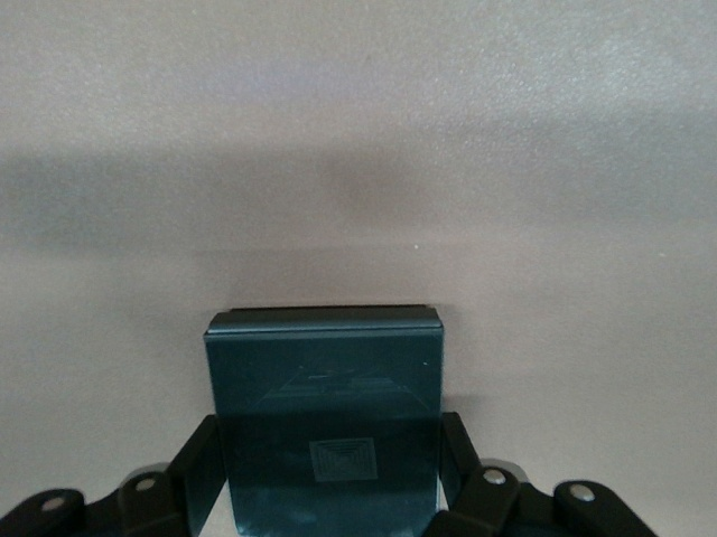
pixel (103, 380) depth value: 14.7 cm
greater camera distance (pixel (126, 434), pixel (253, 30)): Pixel (126, 434)
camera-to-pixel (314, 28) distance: 11.6 cm
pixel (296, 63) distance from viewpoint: 11.8 cm
